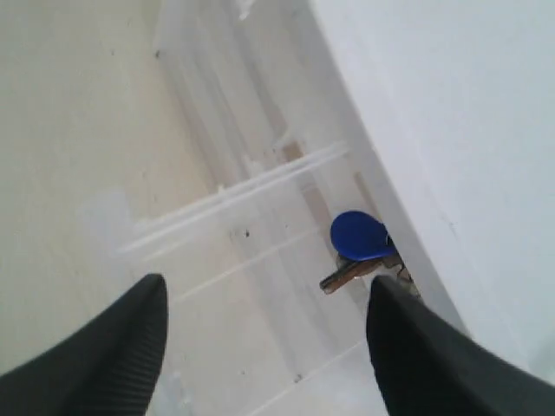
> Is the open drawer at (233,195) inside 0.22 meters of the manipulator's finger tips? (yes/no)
No
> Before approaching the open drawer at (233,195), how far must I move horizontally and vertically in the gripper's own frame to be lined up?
Left 0.038 meters; down 0.077 meters
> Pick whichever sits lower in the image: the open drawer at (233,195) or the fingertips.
The fingertips
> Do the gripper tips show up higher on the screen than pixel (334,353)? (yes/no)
Yes
